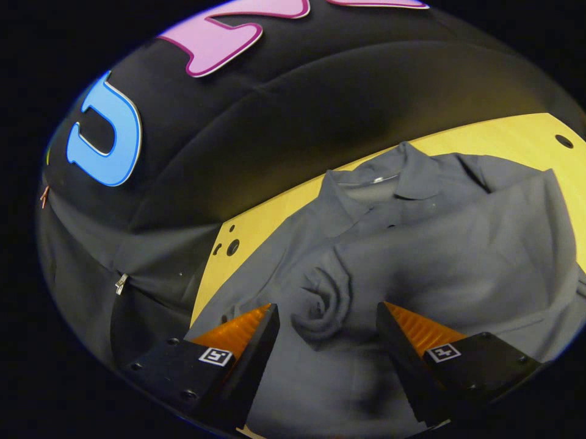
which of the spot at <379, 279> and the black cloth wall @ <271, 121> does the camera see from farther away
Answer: The black cloth wall @ <271, 121>
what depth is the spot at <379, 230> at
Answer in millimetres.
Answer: Around 255 mm
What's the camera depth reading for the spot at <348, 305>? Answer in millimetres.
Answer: Around 211 mm
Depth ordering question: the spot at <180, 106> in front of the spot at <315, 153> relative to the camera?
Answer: Yes
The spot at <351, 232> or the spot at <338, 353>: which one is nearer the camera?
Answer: The spot at <338, 353>
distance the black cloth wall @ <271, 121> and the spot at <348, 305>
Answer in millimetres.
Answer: Around 328 mm
